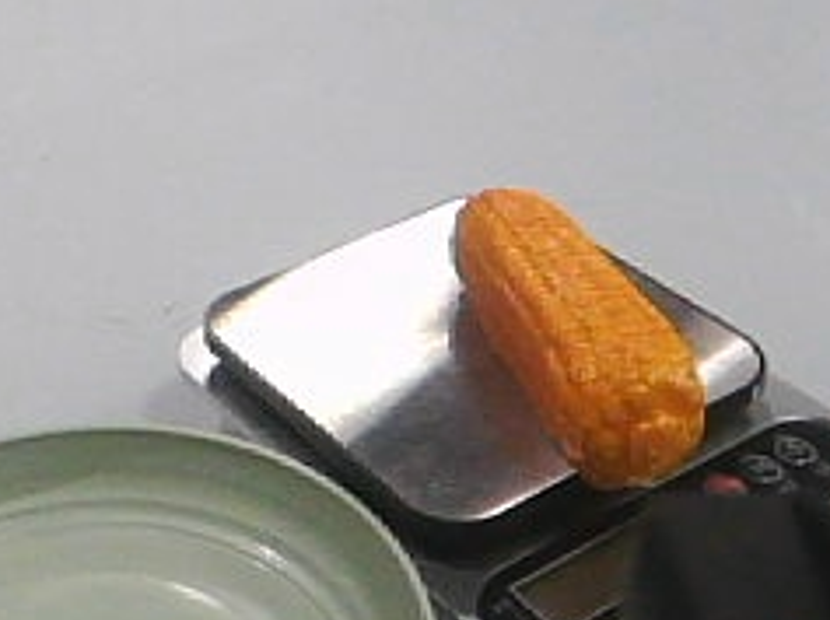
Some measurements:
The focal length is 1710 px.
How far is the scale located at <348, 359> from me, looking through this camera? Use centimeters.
It's roughly 53.6cm from the lens.
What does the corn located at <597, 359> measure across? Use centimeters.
Roughly 4.3cm.
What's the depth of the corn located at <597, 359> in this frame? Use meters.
About 0.470m.
